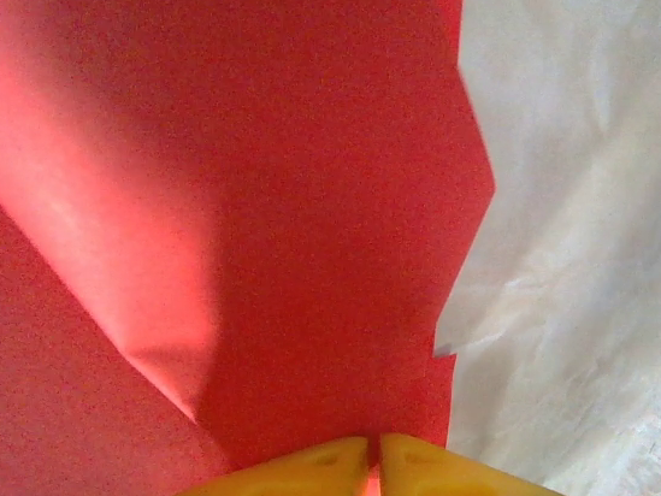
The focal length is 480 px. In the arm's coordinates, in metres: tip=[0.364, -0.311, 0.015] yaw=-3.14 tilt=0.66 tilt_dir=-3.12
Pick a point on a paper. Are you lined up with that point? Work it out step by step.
Paper: at (288, 170)
Where the gripper would land if lowered straight down: (366, 453)
Offset right in the picture ≈ -0.014 m
Offset up in the picture ≈ 0.057 m
Picture right, in the arm's axes = (cos(yaw), sin(yaw)) = (cos(-3.14), sin(-3.14)) = (-1.000, -0.002)
Picture up, in the arm's axes = (-sin(yaw), cos(yaw)) = (0.002, -1.000)
Move = offset right * picture right + offset up * picture up = -0.014 * (-1.000, -0.002) + 0.057 * (0.002, -1.000) = (0.014, -0.057) m
New position = tip + move = (0.364, -0.311) + (0.014, -0.057) = (0.378, -0.368) m
Length of the move = sqrt(0.014^2 + (-0.057)^2) = 0.059 m
Lined up (within 0.02 m)? 0.059 >= 0.02, so no
